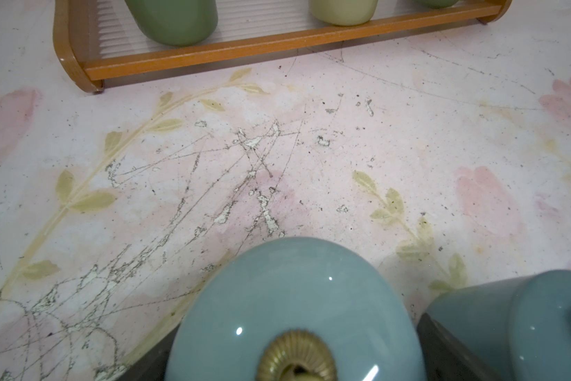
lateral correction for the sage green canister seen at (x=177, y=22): left
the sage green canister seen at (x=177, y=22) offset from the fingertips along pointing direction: 18.1 centimeters
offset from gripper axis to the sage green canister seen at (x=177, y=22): left 11.1 centimeters, up 12.7 centimeters
